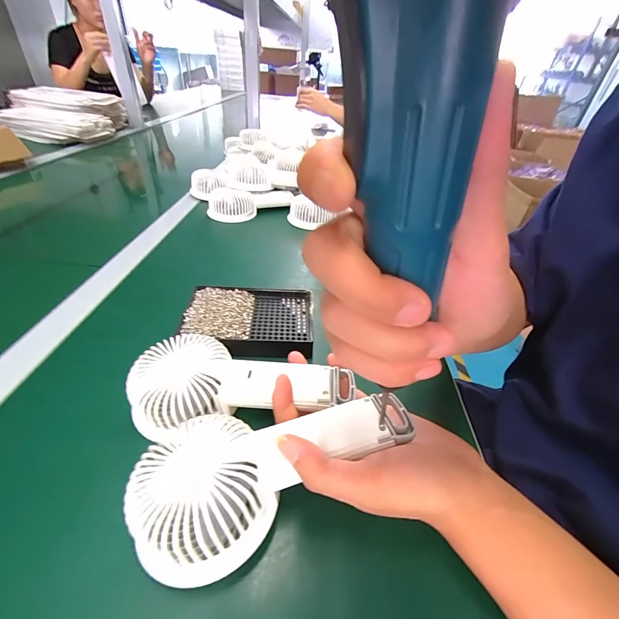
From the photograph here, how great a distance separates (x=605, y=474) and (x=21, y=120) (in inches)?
52.64

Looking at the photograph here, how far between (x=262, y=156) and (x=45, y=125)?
64.1cm

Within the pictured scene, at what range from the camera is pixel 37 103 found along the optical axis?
0.925m

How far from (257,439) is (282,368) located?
0.072 m

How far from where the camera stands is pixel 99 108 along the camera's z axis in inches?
37.70

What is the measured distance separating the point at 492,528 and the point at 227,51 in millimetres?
2705

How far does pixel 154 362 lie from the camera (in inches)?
9.99

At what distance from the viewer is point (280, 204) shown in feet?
1.997

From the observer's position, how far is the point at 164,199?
1.745 meters

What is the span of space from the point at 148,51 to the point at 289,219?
1249 millimetres

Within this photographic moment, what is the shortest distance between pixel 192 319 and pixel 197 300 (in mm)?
31

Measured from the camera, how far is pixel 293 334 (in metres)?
0.328

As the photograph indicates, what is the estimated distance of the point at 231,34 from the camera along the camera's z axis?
1965 mm

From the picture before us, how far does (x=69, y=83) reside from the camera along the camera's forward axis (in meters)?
1.239

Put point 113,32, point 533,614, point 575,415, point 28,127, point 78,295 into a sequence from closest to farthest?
point 533,614
point 575,415
point 78,295
point 28,127
point 113,32

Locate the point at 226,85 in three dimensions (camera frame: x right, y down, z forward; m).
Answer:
(-0.597, -1.601, 2.192)

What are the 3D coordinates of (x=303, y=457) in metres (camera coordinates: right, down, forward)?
(-0.004, 0.085, 0.178)

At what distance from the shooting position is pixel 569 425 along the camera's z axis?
0.262 meters

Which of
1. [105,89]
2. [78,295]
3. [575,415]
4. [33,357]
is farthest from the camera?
[105,89]

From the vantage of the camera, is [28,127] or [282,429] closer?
[282,429]

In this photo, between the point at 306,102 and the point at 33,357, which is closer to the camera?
the point at 33,357

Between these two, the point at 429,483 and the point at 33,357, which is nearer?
the point at 429,483

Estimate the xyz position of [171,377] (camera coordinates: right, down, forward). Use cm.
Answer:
(-11.1, 5.5, 24.8)
